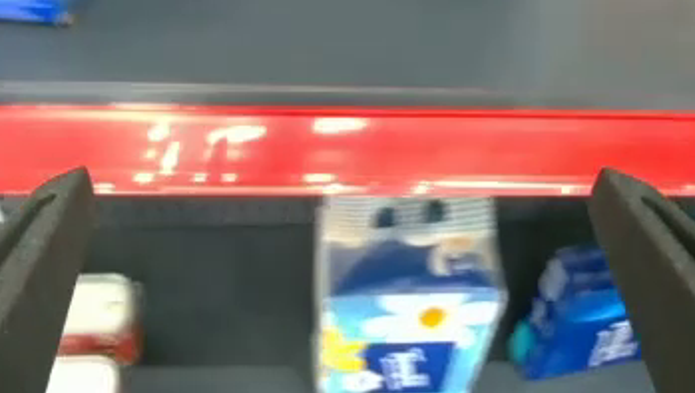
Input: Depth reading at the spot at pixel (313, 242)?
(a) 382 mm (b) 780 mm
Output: b
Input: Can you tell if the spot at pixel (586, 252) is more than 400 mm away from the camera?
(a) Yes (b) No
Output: a
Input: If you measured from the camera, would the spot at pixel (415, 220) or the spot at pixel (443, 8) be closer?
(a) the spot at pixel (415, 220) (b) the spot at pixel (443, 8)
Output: b
